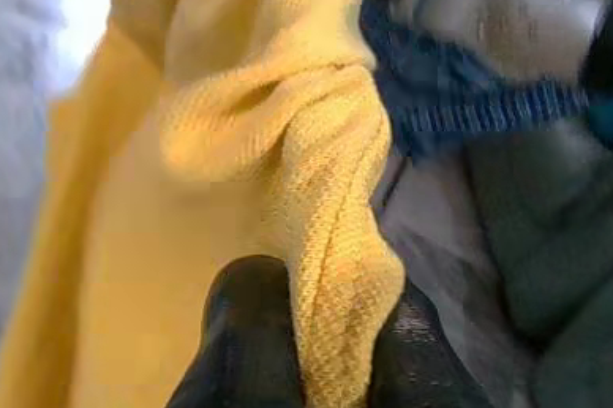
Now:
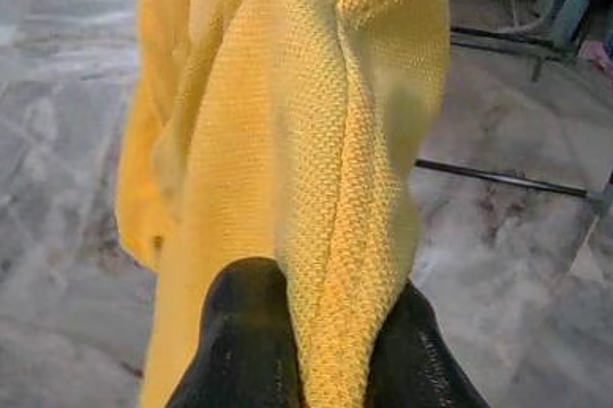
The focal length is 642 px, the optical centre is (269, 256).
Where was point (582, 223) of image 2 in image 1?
hidden
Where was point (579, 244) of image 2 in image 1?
hidden
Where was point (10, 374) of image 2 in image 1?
out of view
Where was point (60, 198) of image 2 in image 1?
out of view
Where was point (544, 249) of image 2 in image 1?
hidden
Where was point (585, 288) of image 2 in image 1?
hidden
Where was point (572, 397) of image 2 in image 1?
hidden
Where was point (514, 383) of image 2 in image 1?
hidden
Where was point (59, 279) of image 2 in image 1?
out of view
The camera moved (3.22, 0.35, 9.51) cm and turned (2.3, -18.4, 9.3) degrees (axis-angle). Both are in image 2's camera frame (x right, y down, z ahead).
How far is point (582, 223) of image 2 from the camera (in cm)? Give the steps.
Same point in image 1: hidden, so can't triangulate
Depth ≈ 133.8 cm
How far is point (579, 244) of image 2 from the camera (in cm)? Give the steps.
Same point in image 1: hidden, so can't triangulate
Depth ≈ 128.7 cm
